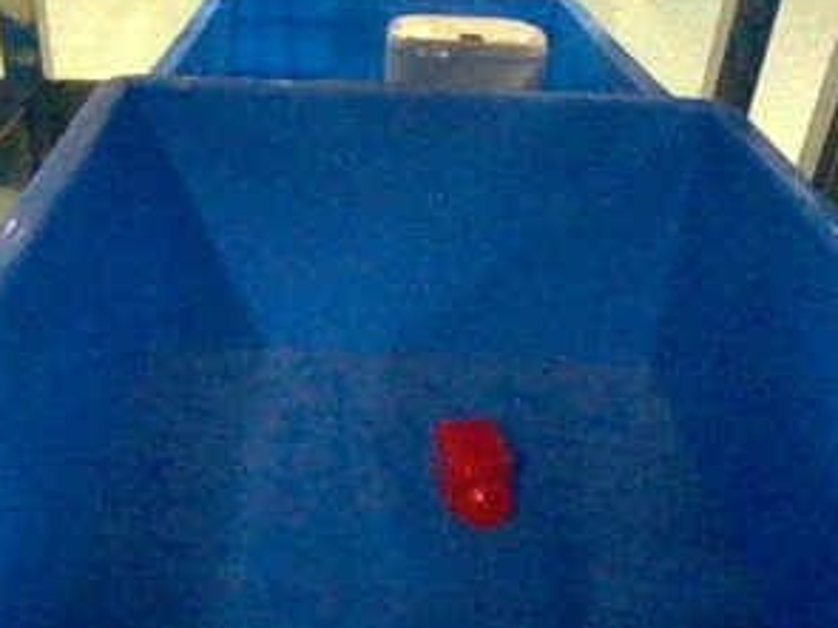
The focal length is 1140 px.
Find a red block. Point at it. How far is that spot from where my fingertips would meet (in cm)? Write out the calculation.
Where the fingertips would meet: pixel (411, 562), depth ~ 10.1 cm
Red block: pixel (470, 473), depth ~ 55.7 cm
Ahead = object depth - fingertip depth = 55.7 - 10.1 = 45.6 cm
Right of the fingertips ~ 6.9 cm
Down from the fingertips ~ 5.9 cm
Total distance = sqrt(ahead**2 + right**2 + down**2) = sqrt(45.6**2 + 6.9**2 + 5.9**2) = 46.5 cm
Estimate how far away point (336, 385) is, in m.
0.676
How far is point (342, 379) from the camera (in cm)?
68.0
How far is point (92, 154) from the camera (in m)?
0.544
